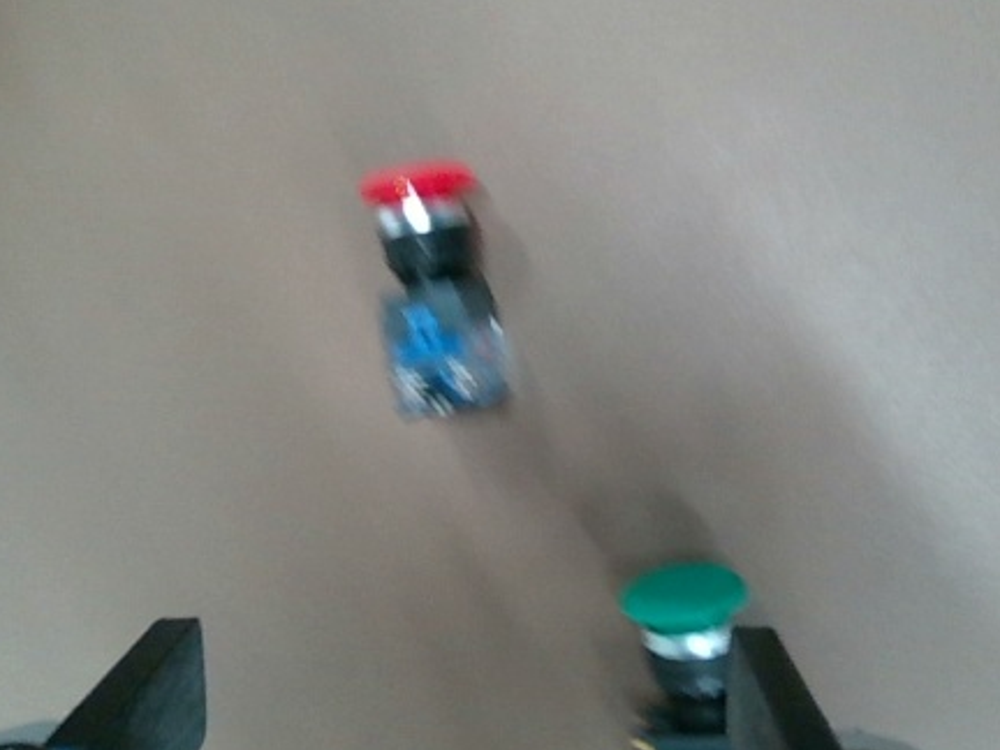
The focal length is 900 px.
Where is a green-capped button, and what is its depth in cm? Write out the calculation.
Location: (679, 596)
Endpoints: (621, 598), (746, 598)
Apparent size = 746 − 621 = 125 px
True size ≈ 3.8 cm
Distance from the camera = focal length × true size ÷ apparent size = 900 × 3.8 ÷ 125 = 27.4 cm
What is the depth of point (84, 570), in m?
0.353
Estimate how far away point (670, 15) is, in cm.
29.8
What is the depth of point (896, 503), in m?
0.278
